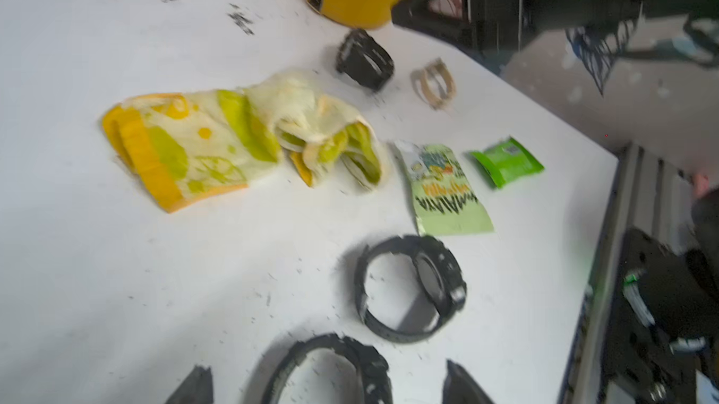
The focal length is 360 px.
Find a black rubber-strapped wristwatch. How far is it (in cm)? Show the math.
Pixel: (428, 252)
Opposite edges: (357, 305), (460, 271)
Span in the image = sqrt((460 - 357)**2 + (305 - 271)**2) = 108 px
Actual span ~ 7.8 cm
Distance = focal length * actual span / span in the image = 360 * 7.8 / 108 = 26.0 cm
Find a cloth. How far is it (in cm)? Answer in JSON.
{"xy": [197, 142], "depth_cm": 31.9}
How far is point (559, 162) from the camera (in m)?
0.47
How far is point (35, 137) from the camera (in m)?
0.29
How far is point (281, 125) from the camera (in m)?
0.31
